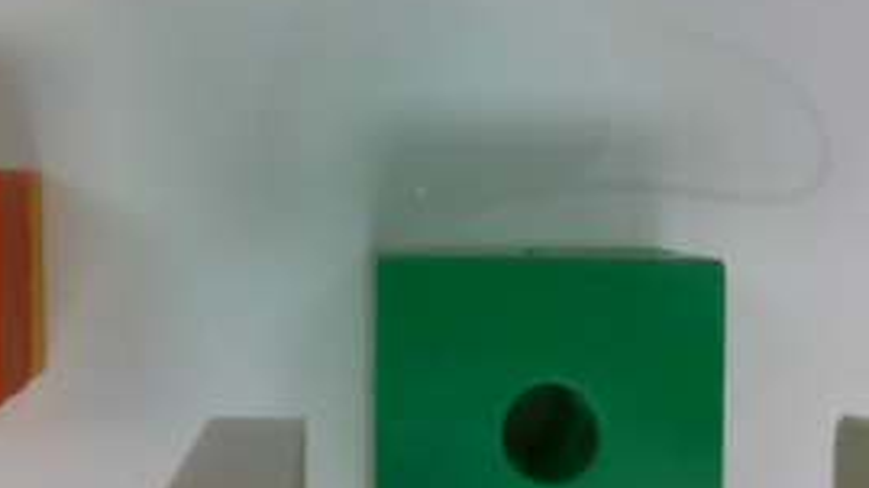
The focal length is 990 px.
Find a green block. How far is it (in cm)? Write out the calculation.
Pixel: (492, 357)
Edge pixels: (376, 413), (722, 413)
Size in pixels = 722 - 376 = 346 px
Physical size ≈ 5.4 cm
Depth = focal length × physical size / size in pixels = 990 × 5.4 / 346 = 15.5 cm
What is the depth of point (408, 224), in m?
0.183
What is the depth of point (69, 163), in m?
0.182
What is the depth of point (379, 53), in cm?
18.3
